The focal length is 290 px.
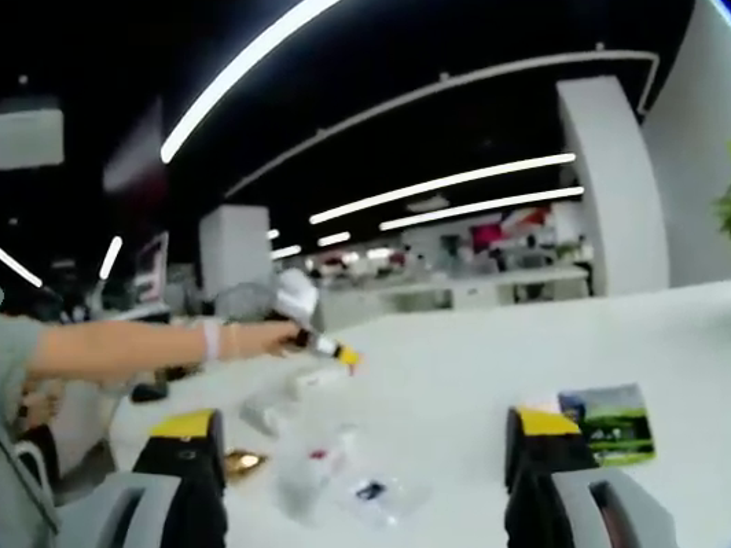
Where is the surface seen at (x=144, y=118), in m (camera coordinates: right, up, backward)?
(-0.763, 0.553, -0.691)

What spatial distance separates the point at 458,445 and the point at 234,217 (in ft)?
16.35

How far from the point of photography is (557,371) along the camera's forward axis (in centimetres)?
37.0

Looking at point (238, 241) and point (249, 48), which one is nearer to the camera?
point (249, 48)

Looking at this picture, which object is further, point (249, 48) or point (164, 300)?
point (249, 48)

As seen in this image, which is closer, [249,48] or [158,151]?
[158,151]

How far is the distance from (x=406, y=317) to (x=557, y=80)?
9.508 feet

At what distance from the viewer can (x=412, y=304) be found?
3302mm

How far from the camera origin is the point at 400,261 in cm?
532.1

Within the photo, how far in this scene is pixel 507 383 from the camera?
379mm

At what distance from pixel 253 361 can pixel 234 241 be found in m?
4.21

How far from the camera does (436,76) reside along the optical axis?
227.8 centimetres

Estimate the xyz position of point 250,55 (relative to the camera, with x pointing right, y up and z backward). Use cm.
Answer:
(-78.9, 152.6, -149.0)

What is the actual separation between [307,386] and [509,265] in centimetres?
418.2

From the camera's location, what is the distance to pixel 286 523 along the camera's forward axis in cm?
16.7

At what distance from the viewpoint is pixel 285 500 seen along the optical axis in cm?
20.0

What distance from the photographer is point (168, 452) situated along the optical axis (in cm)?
6.4
